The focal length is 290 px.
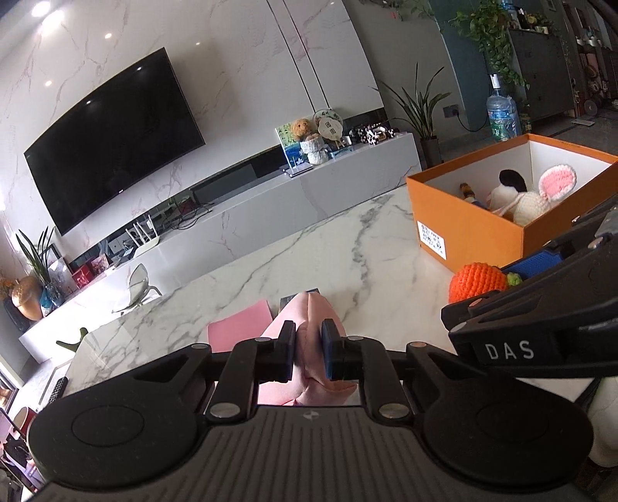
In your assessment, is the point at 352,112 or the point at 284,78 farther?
the point at 352,112

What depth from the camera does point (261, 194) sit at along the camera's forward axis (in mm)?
1543

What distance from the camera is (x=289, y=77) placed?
60.14 inches

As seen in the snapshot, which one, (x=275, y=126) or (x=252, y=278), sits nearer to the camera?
(x=252, y=278)

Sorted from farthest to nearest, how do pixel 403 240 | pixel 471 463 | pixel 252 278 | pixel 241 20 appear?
pixel 241 20 → pixel 252 278 → pixel 403 240 → pixel 471 463

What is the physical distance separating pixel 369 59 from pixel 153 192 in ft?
5.518

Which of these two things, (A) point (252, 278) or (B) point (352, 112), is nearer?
(A) point (252, 278)

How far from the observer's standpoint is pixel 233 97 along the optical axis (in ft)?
4.925

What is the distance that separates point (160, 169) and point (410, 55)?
1893 mm

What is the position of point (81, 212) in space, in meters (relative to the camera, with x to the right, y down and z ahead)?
(-1.456, -0.290, 1.389)

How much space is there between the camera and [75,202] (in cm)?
134.8

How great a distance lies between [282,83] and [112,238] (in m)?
1.504

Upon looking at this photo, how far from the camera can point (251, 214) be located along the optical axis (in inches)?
61.90

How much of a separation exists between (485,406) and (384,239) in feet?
1.456

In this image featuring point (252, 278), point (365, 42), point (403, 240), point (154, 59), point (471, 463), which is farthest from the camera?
point (365, 42)

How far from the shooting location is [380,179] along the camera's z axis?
1.678 metres

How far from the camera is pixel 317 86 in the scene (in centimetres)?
159.0

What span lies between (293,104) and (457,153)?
1.233 m

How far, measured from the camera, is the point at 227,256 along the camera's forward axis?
1.631 m

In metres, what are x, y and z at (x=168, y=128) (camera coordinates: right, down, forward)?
(-0.803, -0.735, 1.368)

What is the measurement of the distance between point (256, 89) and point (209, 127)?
1.187 ft

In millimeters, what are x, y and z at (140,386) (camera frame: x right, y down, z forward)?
(-46, 35, 63)

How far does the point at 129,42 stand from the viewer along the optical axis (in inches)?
44.63
